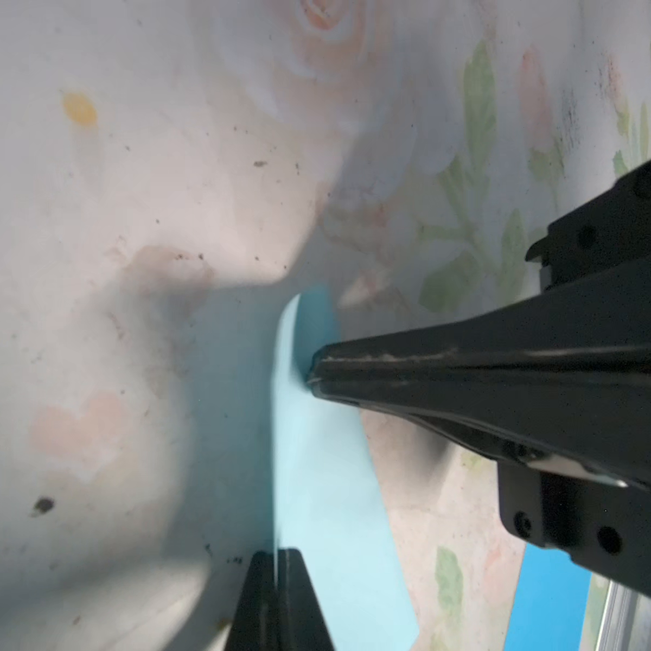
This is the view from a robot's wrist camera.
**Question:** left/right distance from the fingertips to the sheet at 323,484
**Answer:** 0.014 metres to the right

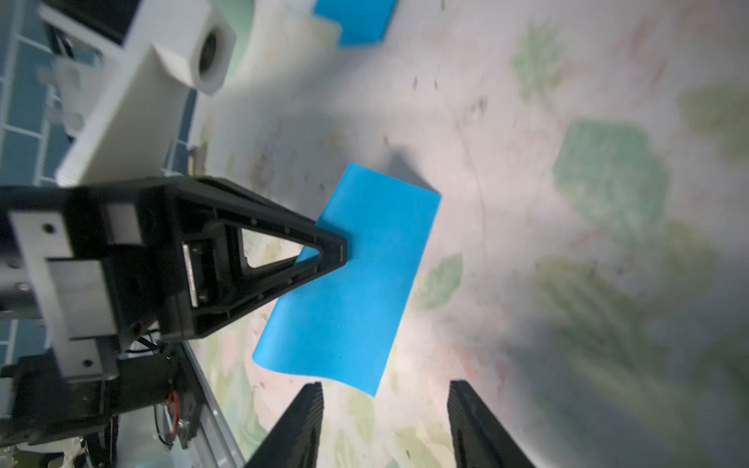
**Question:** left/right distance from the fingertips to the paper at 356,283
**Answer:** 0.013 metres to the left

